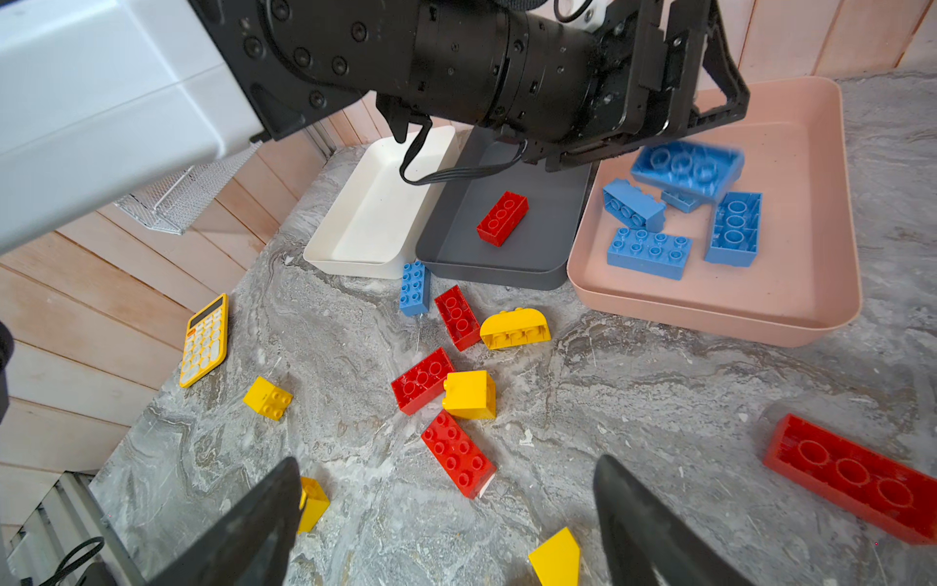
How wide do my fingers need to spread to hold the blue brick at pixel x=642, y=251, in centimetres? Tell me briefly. Best guess: 3.6 cm.
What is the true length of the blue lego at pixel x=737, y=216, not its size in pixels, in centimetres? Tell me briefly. I make the blue lego at pixel x=737, y=216 about 6.8 cm.
